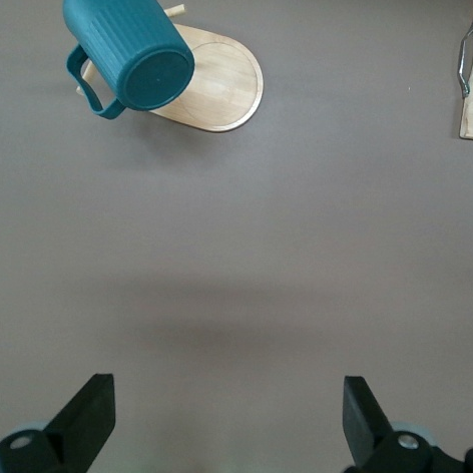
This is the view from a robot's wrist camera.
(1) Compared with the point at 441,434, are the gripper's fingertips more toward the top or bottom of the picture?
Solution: The gripper's fingertips are nearer the top of the picture than the point at 441,434.
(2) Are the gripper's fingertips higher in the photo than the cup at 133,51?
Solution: No.
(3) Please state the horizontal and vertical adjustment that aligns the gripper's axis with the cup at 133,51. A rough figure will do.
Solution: To line the gripper up with the cup at 133,51 in its own frame, it should move 9 centimeters to the left and 21 centimeters up.
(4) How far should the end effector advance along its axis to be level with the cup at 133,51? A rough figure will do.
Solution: Projected onto the approach axis, the distance from the fingertips to the cup at 133,51 comes to 19 centimeters.
